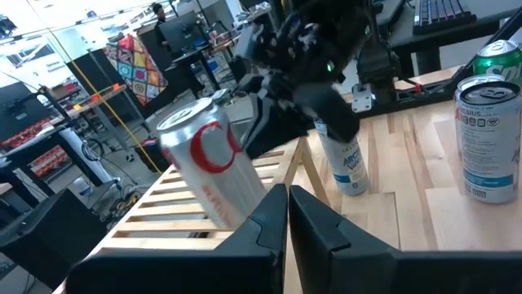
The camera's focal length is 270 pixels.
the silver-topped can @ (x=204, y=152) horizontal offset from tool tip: 5.6 centimetres to the left
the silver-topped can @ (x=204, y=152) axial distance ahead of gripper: 9.5 centimetres
